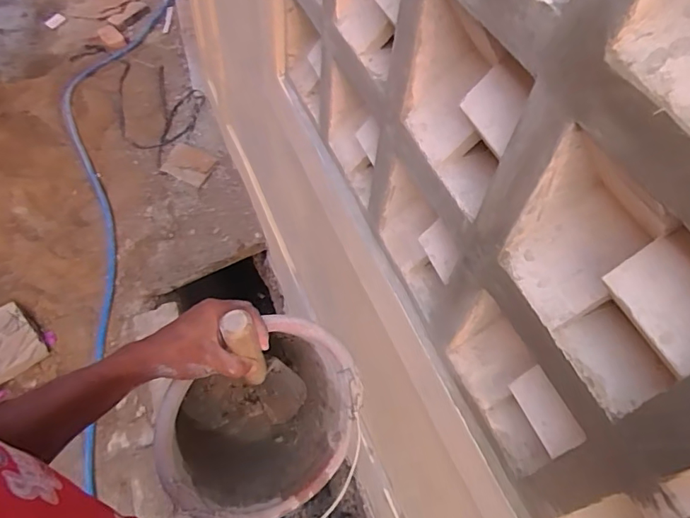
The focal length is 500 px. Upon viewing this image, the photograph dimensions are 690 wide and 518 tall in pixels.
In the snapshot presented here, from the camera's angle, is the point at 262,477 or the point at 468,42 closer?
the point at 468,42

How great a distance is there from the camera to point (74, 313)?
4.863 ft

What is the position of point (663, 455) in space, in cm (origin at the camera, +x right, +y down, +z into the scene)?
(21.2, 13.1, 33.1)

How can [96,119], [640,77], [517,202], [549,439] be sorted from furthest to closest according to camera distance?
[96,119], [549,439], [517,202], [640,77]

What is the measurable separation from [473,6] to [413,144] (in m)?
0.175

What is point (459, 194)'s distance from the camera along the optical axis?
495mm

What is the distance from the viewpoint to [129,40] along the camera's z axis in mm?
2022

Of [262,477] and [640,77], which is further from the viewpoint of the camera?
[262,477]

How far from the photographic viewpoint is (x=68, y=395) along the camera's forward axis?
0.460m

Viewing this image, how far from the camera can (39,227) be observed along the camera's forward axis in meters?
1.534

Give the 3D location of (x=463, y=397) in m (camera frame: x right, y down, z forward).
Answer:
(0.141, 0.165, 0.593)

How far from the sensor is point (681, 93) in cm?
26.1

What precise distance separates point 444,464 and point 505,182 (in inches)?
20.72

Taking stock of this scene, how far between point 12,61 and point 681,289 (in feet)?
8.249

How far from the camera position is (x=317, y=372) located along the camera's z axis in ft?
2.183

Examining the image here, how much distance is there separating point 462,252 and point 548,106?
0.196 metres

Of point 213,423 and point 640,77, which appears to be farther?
point 213,423

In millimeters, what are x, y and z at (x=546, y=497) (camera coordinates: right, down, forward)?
(197, 233, 485)

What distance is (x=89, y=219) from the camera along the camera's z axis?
1567mm

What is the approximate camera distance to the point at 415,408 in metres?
0.807

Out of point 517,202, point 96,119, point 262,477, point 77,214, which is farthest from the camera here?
point 96,119

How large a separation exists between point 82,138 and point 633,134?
1.775 meters

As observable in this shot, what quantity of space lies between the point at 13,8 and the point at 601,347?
2.759 metres
